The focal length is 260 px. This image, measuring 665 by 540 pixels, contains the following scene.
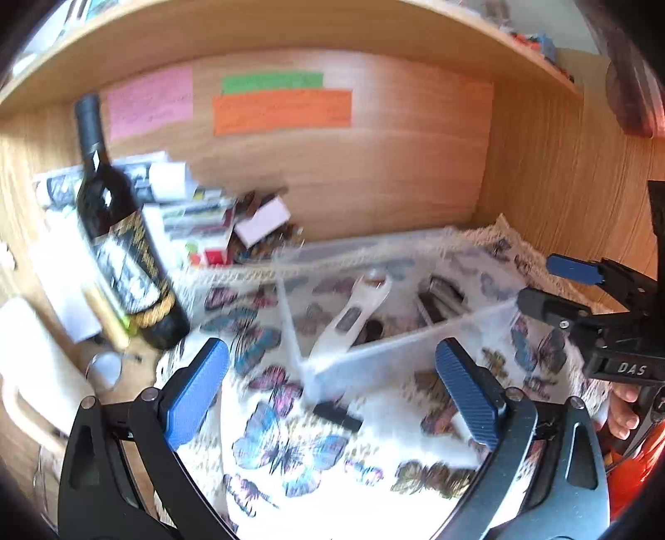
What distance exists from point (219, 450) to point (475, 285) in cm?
38.8

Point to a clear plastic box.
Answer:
(395, 345)

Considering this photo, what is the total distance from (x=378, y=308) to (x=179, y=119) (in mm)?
387

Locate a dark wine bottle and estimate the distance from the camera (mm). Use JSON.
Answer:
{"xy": [125, 249], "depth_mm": 177}

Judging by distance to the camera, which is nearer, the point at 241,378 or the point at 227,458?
the point at 227,458

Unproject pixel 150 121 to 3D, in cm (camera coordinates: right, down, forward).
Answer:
(-26.6, -21.4, 25.5)

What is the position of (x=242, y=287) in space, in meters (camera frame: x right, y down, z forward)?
(-0.117, 0.024, 0.318)

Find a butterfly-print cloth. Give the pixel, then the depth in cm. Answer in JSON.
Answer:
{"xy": [291, 449], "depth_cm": 17.1}

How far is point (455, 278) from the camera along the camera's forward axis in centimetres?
36.2

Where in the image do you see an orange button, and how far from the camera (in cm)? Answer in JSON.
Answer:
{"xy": [375, 281], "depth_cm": 30.1}

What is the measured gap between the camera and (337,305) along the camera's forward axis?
320mm

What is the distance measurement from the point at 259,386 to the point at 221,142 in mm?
326

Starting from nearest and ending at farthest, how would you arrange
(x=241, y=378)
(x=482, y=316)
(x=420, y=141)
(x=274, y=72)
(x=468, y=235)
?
(x=482, y=316) → (x=241, y=378) → (x=274, y=72) → (x=420, y=141) → (x=468, y=235)

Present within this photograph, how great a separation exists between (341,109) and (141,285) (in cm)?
35.7

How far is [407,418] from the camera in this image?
0.640 feet

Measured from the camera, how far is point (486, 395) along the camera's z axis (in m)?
0.064

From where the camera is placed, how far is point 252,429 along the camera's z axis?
182 millimetres

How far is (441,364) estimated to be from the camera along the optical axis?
101 mm

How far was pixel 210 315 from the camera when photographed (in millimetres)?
289

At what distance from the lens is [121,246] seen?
0.173 metres

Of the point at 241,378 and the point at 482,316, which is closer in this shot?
the point at 482,316
